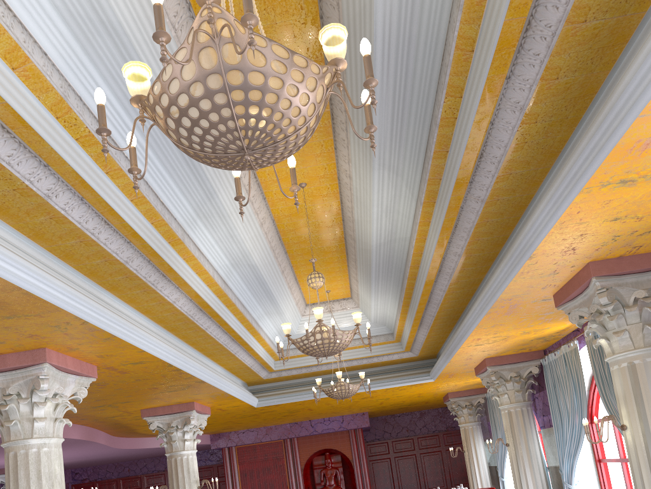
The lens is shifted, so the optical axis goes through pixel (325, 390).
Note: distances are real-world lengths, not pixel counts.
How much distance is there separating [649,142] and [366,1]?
1950 millimetres

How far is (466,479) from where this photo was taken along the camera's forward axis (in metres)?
18.4

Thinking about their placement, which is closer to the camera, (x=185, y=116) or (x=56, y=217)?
(x=185, y=116)

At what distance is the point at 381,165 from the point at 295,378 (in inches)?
297

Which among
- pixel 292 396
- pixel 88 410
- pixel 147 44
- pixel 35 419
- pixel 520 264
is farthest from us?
pixel 292 396

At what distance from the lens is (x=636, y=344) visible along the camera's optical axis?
5.36m

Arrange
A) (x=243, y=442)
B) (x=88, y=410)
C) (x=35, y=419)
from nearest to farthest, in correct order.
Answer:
1. (x=35, y=419)
2. (x=88, y=410)
3. (x=243, y=442)

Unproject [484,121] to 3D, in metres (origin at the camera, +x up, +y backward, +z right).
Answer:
(1.91, -3.87, 1.13)

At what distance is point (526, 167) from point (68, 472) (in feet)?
62.6

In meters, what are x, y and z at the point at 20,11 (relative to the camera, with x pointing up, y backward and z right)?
(2.07, -2.97, -1.67)

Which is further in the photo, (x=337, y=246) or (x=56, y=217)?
(x=337, y=246)

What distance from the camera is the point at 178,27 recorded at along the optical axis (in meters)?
3.80

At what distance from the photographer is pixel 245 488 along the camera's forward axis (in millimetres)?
17083

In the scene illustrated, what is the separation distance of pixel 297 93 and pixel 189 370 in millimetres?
6005

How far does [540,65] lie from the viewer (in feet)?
10.6

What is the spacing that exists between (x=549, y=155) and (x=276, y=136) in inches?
120

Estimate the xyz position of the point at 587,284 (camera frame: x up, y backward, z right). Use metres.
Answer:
(1.06, -5.46, 2.63)

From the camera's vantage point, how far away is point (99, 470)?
19538 millimetres

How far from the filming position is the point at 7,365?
5.56 metres

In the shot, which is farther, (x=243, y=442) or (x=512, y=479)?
(x=243, y=442)

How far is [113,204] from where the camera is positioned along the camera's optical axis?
4338mm

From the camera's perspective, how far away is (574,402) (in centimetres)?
852

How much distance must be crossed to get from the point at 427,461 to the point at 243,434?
6347 millimetres
